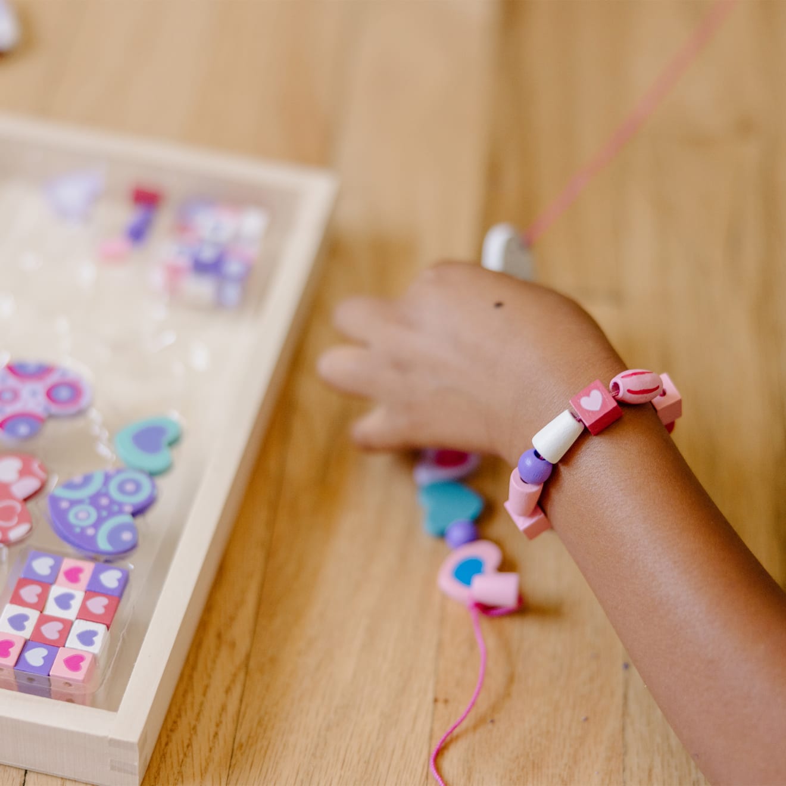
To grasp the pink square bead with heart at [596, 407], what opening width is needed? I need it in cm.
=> 1.0
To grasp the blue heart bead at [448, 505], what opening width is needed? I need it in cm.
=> 1.8
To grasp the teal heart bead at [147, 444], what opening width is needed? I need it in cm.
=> 2.0
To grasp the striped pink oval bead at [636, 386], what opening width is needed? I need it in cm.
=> 0.9
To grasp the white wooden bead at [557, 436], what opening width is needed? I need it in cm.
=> 0.8
